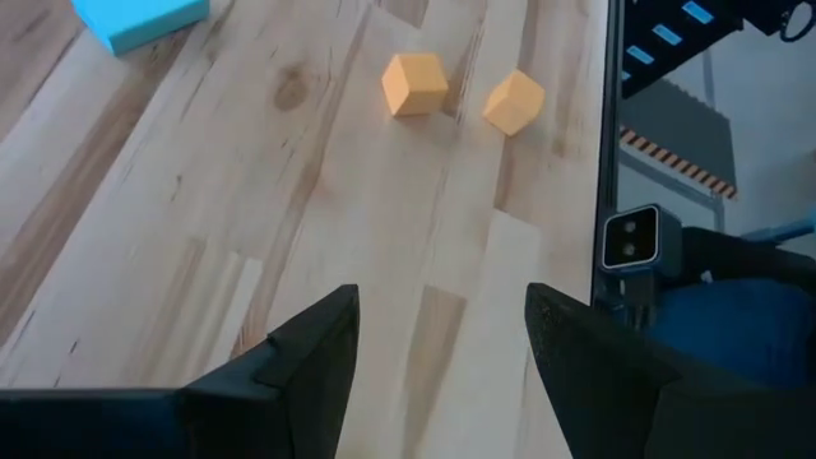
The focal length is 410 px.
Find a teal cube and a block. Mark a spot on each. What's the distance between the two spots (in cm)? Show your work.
Teal cube: at (125, 23), depth ~ 21.5 cm
Block: at (415, 82), depth ~ 26.1 cm
Offset across the image ~ 15.4 cm
Depth offset = 26.1 - 21.5 = 4.6 cm
Straight-line distance = sqrt(offset across the image**2 + depth offset**2) = sqrt(15.4**2 + 4.6**2) = 16.1 cm
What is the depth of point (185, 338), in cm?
20.0
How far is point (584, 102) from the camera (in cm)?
36.9
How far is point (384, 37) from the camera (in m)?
0.299
